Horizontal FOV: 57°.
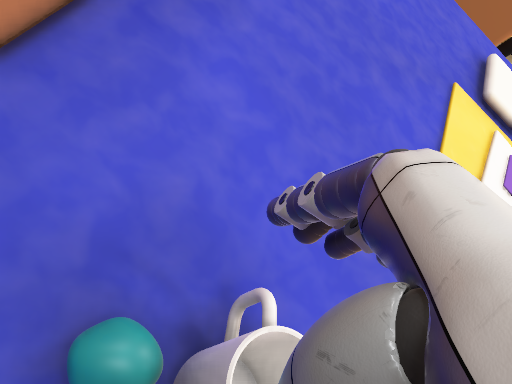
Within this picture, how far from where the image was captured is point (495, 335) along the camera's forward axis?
0.245 feet

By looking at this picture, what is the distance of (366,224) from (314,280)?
1.258 feet

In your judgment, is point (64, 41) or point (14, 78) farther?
point (64, 41)

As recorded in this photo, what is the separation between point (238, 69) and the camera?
1.853 ft

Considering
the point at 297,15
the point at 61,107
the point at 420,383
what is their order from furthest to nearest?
1. the point at 297,15
2. the point at 61,107
3. the point at 420,383

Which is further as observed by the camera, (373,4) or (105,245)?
(373,4)

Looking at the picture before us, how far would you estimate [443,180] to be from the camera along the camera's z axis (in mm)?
115

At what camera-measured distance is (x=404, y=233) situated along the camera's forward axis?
10.8cm

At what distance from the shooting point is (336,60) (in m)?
0.697

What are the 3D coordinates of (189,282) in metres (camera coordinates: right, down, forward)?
(-0.058, 0.079, 0.414)

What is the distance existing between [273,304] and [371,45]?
1.835 feet

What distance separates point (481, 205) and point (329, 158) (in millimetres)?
495

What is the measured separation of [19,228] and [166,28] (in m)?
0.280

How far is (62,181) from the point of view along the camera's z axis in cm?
38.6

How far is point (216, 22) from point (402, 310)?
539 mm

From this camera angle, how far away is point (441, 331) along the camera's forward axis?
83mm

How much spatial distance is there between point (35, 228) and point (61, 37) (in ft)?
0.624

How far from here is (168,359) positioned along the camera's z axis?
0.376 m

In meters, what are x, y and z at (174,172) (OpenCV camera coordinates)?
(-0.078, -0.019, 0.452)

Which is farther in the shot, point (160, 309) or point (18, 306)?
point (160, 309)

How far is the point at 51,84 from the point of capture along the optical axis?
0.415m

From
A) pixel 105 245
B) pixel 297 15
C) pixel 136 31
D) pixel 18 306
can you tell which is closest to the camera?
pixel 18 306

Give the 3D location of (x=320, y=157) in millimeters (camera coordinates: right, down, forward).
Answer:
(79, -43, 585)
